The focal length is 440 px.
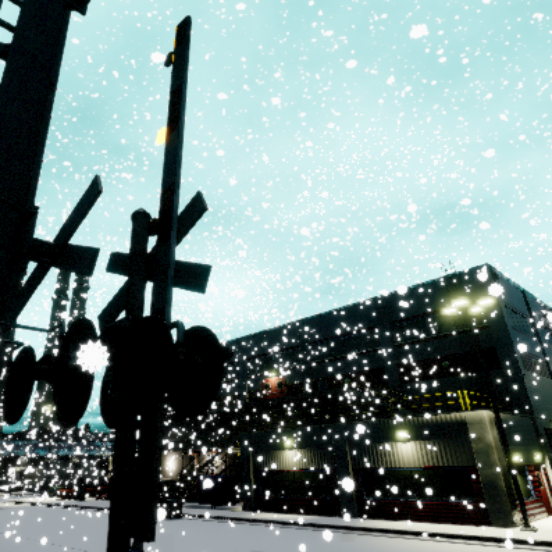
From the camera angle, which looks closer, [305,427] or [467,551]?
[467,551]

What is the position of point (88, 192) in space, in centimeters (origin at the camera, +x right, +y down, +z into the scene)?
(-167, -74, 372)

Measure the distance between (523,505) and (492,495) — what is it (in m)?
1.56

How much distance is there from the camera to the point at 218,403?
47.2 m

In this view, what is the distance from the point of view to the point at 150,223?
4356mm

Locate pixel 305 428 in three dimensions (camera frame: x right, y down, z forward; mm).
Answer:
(1683, 9829, 29989)

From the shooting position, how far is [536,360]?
113 feet

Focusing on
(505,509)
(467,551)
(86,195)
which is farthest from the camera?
(505,509)

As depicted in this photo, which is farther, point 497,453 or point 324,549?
point 497,453

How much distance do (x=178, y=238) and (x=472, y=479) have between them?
23726 millimetres

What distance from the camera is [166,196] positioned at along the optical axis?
4287 millimetres

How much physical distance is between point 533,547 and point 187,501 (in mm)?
29567

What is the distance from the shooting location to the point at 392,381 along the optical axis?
1387 inches

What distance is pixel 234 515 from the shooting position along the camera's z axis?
2894 centimetres

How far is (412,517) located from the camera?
24.5 meters

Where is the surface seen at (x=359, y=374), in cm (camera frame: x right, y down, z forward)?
(646, 783, 3744)

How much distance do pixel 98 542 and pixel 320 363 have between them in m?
23.3

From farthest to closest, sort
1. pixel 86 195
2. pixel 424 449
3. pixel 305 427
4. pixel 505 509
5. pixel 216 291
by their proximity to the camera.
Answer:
pixel 305 427, pixel 424 449, pixel 505 509, pixel 216 291, pixel 86 195

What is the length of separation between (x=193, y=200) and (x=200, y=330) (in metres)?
1.24

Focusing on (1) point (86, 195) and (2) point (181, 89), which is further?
(2) point (181, 89)

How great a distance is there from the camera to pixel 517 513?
72.7ft

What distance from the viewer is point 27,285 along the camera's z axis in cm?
421

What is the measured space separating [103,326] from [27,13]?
11.5 ft
